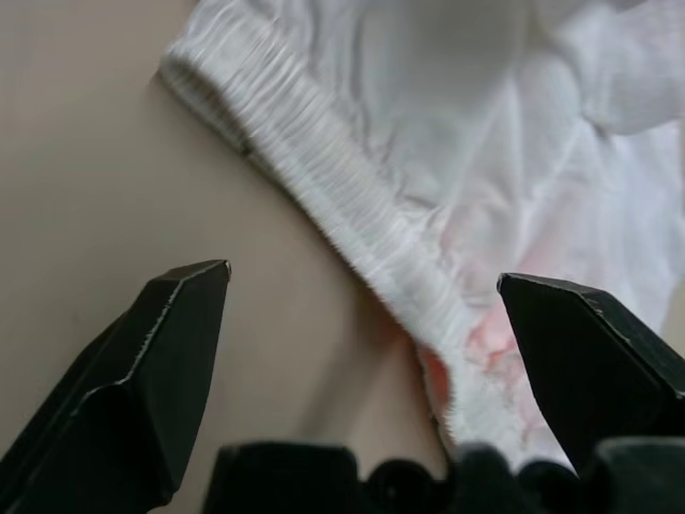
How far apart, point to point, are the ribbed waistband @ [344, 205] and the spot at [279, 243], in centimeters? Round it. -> The ribbed waistband @ [344, 205] and the spot at [279, 243] are 2 cm apart.
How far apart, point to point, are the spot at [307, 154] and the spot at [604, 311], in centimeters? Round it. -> The spot at [307, 154] and the spot at [604, 311] are 8 cm apart.
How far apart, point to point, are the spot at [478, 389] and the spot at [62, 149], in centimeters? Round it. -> The spot at [478, 389] and the spot at [62, 149] are 15 cm apart.
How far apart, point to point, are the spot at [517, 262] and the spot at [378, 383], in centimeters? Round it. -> The spot at [517, 262] and the spot at [378, 383] are 7 cm apart.
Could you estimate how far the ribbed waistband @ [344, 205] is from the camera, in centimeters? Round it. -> The ribbed waistband @ [344, 205] lies at roughly 12 cm from the camera.
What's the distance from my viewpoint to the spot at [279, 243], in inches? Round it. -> The depth of the spot at [279, 243] is 5 in.
